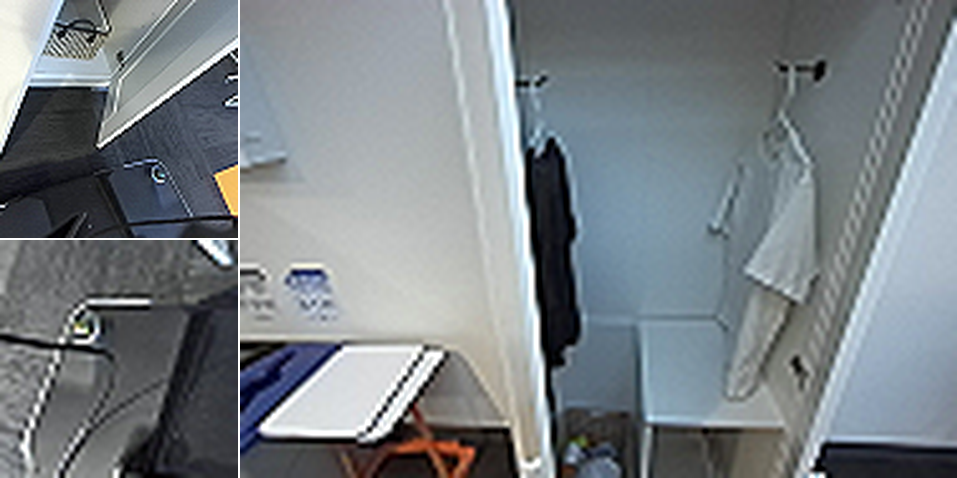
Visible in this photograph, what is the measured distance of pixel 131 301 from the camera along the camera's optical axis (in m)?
0.698

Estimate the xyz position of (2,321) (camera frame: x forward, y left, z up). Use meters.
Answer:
(1.299, 0.342, 0.112)

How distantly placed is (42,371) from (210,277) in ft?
1.663

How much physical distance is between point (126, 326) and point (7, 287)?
29.13 inches

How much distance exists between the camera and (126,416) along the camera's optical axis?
631 mm

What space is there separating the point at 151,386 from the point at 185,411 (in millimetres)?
60

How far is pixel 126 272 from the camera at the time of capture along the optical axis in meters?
1.052

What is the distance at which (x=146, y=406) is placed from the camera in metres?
0.617

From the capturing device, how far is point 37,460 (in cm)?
70.4

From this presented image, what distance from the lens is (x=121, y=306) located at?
704 mm

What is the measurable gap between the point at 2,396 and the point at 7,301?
0.281 metres

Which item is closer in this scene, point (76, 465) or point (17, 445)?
point (76, 465)

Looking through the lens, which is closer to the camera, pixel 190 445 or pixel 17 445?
pixel 190 445

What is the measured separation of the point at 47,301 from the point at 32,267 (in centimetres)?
14.1

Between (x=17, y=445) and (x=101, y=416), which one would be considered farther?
(x=17, y=445)

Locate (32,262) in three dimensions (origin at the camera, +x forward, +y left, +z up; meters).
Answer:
(1.273, 0.253, 0.285)

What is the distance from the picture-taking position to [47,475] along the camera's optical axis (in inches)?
26.88

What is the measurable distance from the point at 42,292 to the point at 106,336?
57.6 centimetres

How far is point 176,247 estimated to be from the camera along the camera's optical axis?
979mm

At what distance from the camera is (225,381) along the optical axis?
59.8 centimetres

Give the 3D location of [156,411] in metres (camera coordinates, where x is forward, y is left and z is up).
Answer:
(0.605, -0.052, -0.071)
